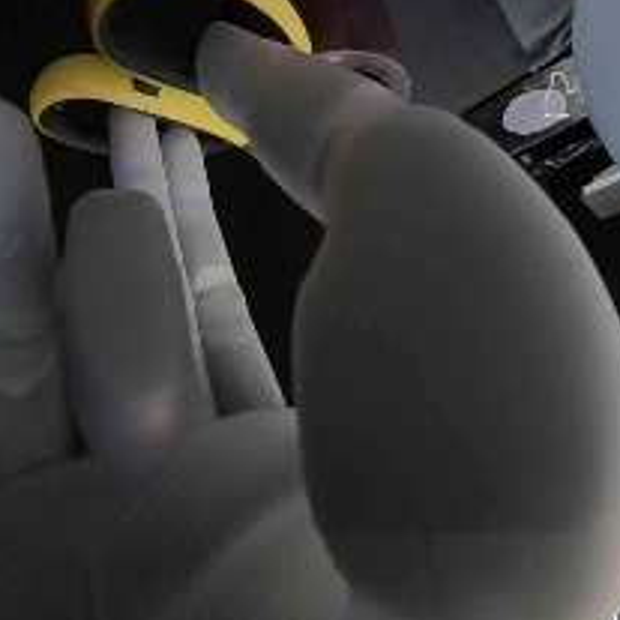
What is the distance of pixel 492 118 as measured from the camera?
45.0 centimetres

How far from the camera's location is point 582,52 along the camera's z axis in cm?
20.0

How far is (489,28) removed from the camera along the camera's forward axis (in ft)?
0.993

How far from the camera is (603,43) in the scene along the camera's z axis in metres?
0.179

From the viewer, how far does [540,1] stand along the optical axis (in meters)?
0.265

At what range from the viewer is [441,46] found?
1.054 ft

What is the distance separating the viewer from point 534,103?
41.7 centimetres
